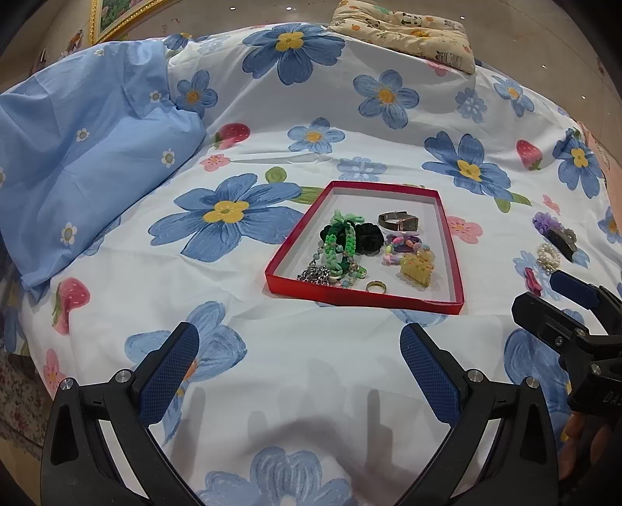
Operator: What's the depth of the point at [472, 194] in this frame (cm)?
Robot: 40.5
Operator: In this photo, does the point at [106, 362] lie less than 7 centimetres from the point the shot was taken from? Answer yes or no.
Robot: No
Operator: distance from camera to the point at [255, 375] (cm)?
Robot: 14.2
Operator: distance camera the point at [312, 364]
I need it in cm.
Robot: 15.2
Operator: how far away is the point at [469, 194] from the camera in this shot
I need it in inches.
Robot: 16.0
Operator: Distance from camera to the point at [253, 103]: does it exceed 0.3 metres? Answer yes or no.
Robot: Yes
